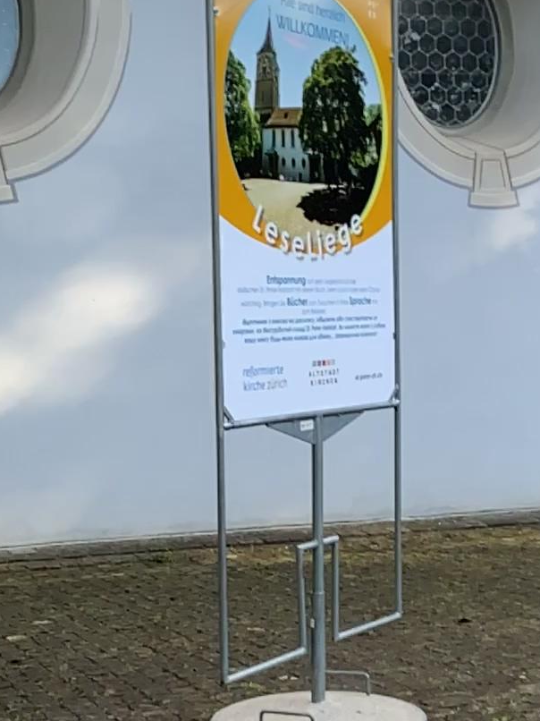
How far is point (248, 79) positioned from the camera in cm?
393

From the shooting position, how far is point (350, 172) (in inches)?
171

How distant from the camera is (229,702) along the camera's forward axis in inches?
171

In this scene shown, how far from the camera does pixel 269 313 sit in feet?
13.1

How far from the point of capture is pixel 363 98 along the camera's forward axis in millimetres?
4410

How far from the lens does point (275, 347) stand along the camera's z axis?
402 centimetres
